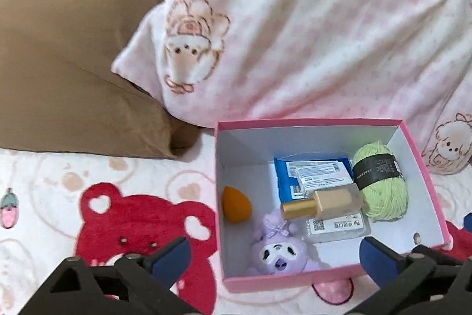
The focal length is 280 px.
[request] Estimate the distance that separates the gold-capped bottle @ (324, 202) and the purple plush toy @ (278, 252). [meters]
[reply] 0.087m.
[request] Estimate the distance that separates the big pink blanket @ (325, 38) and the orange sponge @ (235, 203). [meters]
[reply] 0.263m.
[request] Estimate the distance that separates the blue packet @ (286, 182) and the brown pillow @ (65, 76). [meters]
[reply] 0.418m.
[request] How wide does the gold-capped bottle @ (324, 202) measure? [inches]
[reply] 1.6in.
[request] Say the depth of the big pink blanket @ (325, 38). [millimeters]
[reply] 350mm.
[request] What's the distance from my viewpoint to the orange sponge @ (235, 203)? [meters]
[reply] 0.378m.
